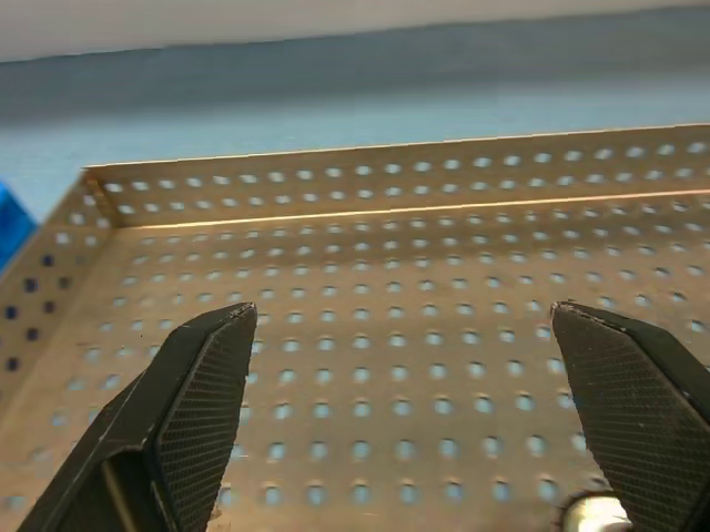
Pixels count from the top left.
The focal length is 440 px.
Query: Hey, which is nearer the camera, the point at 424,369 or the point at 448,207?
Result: The nearer one is the point at 424,369.
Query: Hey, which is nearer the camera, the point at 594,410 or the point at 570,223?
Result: The nearer one is the point at 594,410.
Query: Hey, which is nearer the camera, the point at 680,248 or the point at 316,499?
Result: The nearer one is the point at 316,499.
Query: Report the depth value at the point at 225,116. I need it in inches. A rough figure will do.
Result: Estimated at 14 inches.
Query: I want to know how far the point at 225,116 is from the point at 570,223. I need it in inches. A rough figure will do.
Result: My estimate is 10 inches.
